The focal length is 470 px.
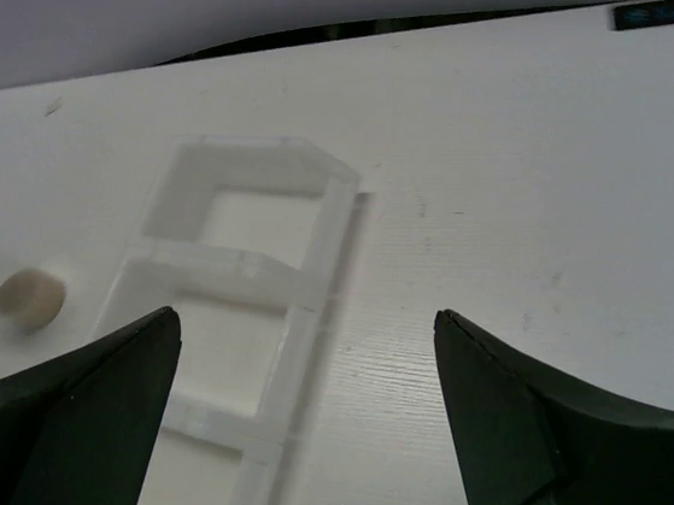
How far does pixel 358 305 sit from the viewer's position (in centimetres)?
41.6

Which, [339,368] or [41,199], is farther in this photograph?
[41,199]

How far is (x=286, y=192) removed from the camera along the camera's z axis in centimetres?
48.8

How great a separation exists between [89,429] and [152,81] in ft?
2.128

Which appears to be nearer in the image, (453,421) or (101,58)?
(453,421)

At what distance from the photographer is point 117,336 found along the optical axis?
112 mm

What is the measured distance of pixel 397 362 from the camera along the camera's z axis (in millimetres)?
385

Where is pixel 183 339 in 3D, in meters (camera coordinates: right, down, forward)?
(-0.148, 0.084, 0.451)

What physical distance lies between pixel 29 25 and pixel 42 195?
0.260 meters

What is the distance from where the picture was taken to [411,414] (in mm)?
364

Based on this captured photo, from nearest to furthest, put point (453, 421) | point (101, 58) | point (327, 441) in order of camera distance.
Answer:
1. point (453, 421)
2. point (327, 441)
3. point (101, 58)

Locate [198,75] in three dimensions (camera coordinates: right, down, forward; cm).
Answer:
(-18.2, -23.2, 61.9)

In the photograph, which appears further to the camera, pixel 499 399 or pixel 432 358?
pixel 432 358

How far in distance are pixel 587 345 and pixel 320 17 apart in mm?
491

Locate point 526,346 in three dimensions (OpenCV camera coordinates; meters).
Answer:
(0.145, 0.072, 0.361)

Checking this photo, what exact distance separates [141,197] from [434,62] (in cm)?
36.5

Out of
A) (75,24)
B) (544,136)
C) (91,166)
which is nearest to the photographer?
(544,136)

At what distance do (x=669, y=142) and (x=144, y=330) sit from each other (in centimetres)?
44.3

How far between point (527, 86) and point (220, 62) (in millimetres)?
381

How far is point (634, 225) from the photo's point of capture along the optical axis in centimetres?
37.7

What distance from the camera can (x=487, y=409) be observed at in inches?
3.95

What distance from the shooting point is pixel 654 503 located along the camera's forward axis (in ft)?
0.179

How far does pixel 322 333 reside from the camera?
1.353ft
